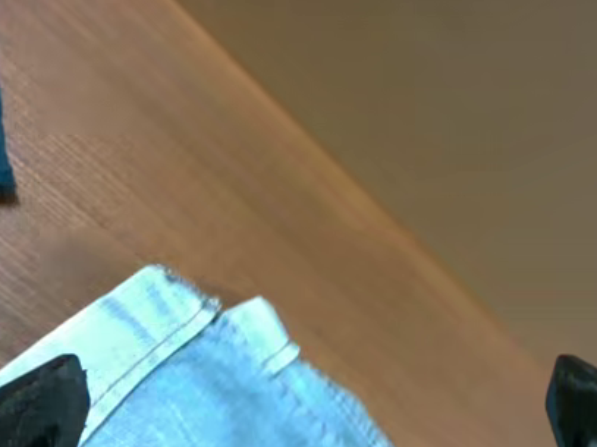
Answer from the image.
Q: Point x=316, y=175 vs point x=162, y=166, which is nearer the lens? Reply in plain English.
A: Comparing point x=316, y=175 with point x=162, y=166, the nearer to the camera is point x=162, y=166.
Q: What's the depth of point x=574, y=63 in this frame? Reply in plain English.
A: The distance from the camera to point x=574, y=63 is 9.9 inches.
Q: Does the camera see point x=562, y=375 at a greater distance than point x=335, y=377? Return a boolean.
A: False
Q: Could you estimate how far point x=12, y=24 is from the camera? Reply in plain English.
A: From where the picture was taken, point x=12, y=24 is about 10.2 inches away.
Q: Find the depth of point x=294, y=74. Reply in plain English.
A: From the lens, point x=294, y=74 is about 13.0 inches away.
